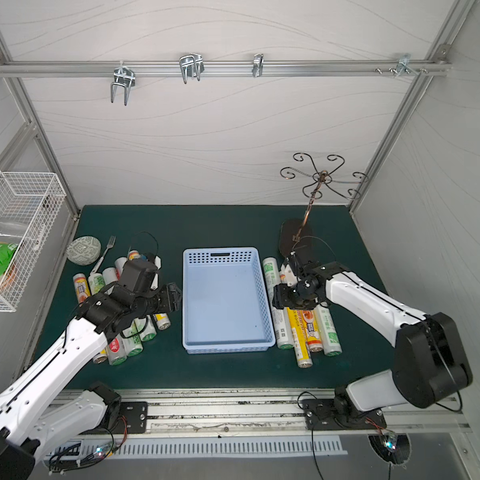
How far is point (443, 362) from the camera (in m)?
0.460
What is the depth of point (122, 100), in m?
0.744
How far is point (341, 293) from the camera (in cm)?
59.0
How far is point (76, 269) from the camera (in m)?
1.040
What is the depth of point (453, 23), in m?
0.753
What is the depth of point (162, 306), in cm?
67.3
